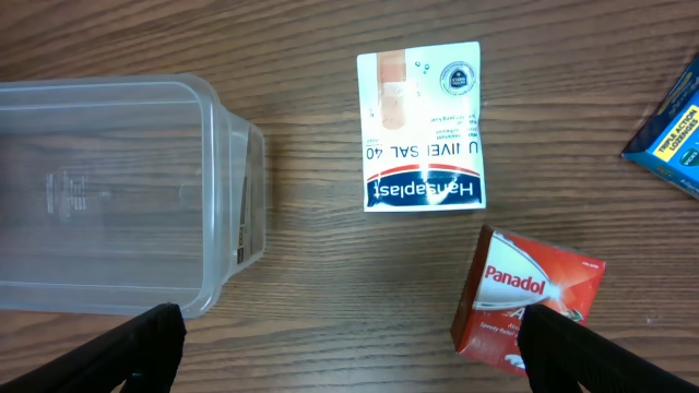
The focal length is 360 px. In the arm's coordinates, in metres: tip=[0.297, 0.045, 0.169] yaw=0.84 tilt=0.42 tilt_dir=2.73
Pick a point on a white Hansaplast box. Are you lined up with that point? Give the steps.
White Hansaplast box: pixel (421, 124)
Going straight down, the gripper lands at: (380, 234)
Gap right in the image ~ 0.028 m
Gap up in the image ~ 0.076 m
Image right, in the arm's axes = (cos(yaw), sin(yaw)) = (cos(0.84), sin(0.84)) = (0.667, 0.745)
Image up, in the arm's axes = (-sin(yaw), cos(yaw)) = (-0.745, 0.667)
Move = gap right * image right + gap up * image up = 0.028 * (0.667, 0.745) + 0.076 * (-0.745, 0.667) = (-0.038, 0.072) m
Target = tip + move = (0.297, 0.045) + (-0.038, 0.072) = (0.259, 0.117) m
Distance to move = sqrt((-0.038)**2 + 0.072**2) = 0.081 m
Lined up (within 0.02 m)? 0.081 >= 0.02, so no
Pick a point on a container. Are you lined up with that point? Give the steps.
Container: pixel (109, 197)
Going straight down, the gripper lands at: (380, 234)
Gap right in the image ~ -0.240 m
Gap up in the image ~ 0.027 m
Image right, in the arm's axes = (cos(yaw), sin(yaw)) = (cos(0.84), sin(0.84)) = (0.667, 0.745)
Image up, in the arm's axes = (-sin(yaw), cos(yaw)) = (-0.745, 0.667)
Move = gap right * image right + gap up * image up = -0.240 * (0.667, 0.745) + 0.027 * (-0.745, 0.667) = (-0.180, -0.161) m
Target = tip + move = (0.297, 0.045) + (-0.180, -0.161) = (0.117, -0.116) m
Distance to move = sqrt((-0.180)**2 + (-0.161)**2) = 0.241 m
Lined up (within 0.02 m)? 0.241 >= 0.02, so no
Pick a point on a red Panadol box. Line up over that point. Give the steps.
Red Panadol box: pixel (529, 289)
Going straight down, the gripper lands at: (380, 234)
Gap right in the image ~ 0.098 m
Gap up in the image ~ -0.029 m
Image right, in the arm's axes = (cos(yaw), sin(yaw)) = (cos(0.84), sin(0.84)) = (0.667, 0.745)
Image up, in the arm's axes = (-sin(yaw), cos(yaw)) = (-0.745, 0.667)
Move = gap right * image right + gap up * image up = 0.098 * (0.667, 0.745) + (-0.029) * (-0.745, 0.667) = (0.087, 0.054) m
Target = tip + move = (0.297, 0.045) + (0.087, 0.054) = (0.384, 0.099) m
Distance to move = sqrt(0.087**2 + 0.054**2) = 0.102 m
Lined up before the move (within 0.02 m)? 0.102 >= 0.02, so no
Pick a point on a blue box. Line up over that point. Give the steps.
Blue box: pixel (672, 124)
Going straight down, the gripper lands at: (380, 234)
Gap right in the image ~ 0.175 m
Gap up in the image ~ 0.074 m
Image right, in the arm's axes = (cos(yaw), sin(yaw)) = (cos(0.84), sin(0.84)) = (0.667, 0.745)
Image up, in the arm's axes = (-sin(yaw), cos(yaw)) = (-0.745, 0.667)
Move = gap right * image right + gap up * image up = 0.175 * (0.667, 0.745) + 0.074 * (-0.745, 0.667) = (0.062, 0.180) m
Target = tip + move = (0.297, 0.045) + (0.062, 0.180) = (0.359, 0.225) m
Distance to move = sqrt(0.062**2 + 0.180**2) = 0.190 m
Lined up before the move (within 0.02 m)? 0.190 >= 0.02, so no
